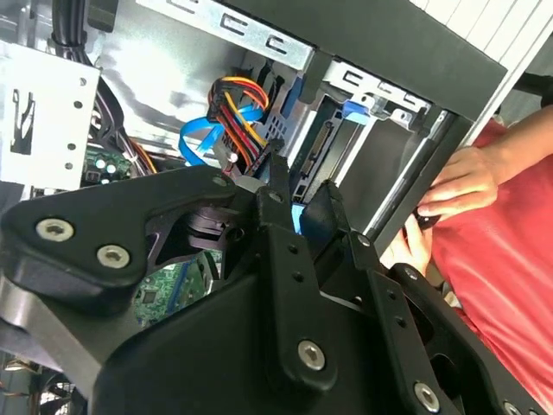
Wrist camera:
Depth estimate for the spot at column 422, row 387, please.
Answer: 6.6 cm, roughly.
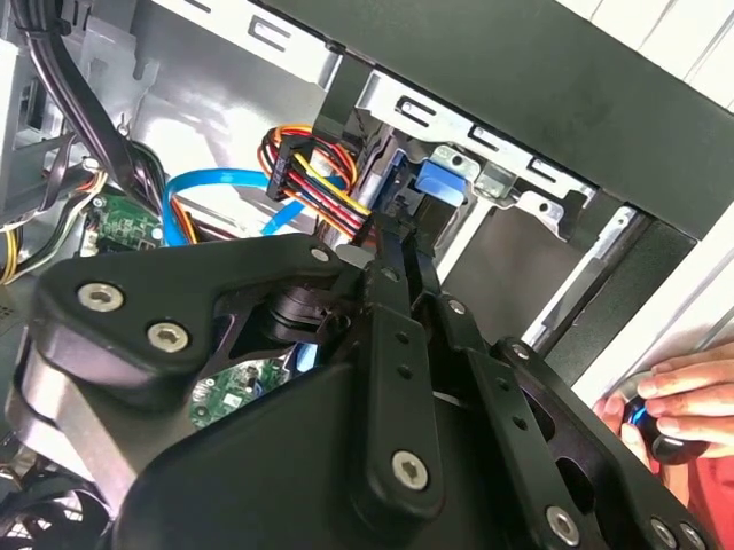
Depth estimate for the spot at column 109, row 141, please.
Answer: 18.7 cm, roughly.
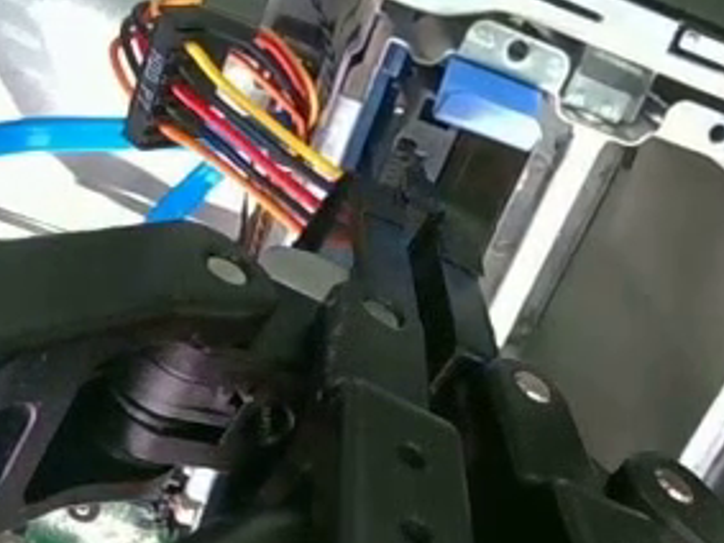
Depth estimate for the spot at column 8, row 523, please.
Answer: 9.5 cm, roughly.
